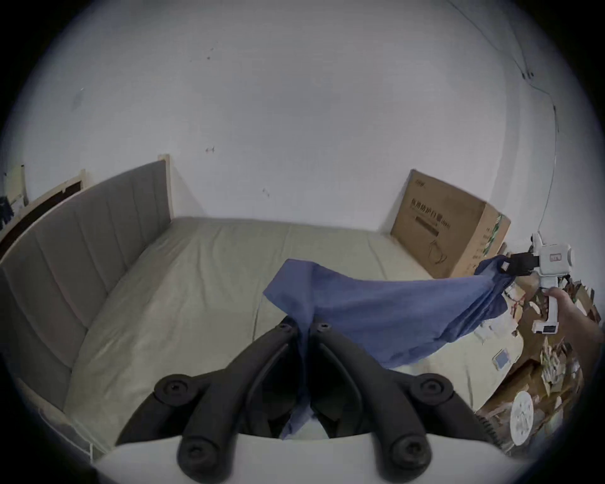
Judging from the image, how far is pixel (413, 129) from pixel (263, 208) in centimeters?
about 109.6 centimeters
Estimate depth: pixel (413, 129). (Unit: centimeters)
about 86.1 centimeters
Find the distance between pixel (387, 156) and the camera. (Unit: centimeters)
about 95.5 centimeters
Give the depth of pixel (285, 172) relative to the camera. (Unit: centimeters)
about 93.8 centimeters
